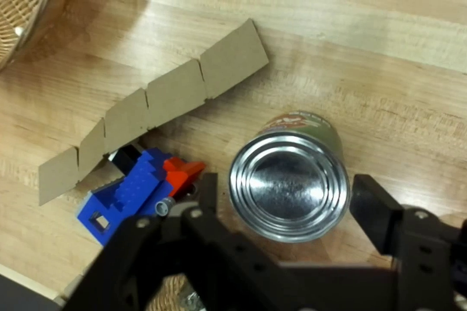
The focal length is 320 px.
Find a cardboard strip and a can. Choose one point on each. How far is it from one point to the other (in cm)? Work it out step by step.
Cardboard strip: pixel (235, 57), depth ≈ 22.5 cm
Can: pixel (289, 182), depth ≈ 17.5 cm
Offset across the image ≈ 8.9 cm
Depth offset = 22.5 - 17.5 = 5.0 cm
Total distance = √(offset across the image² + depth offset²) = √(8.9² + 5.0²) = 10.2 cm
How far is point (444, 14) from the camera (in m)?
0.192
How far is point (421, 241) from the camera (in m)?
0.097
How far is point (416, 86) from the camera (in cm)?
20.7
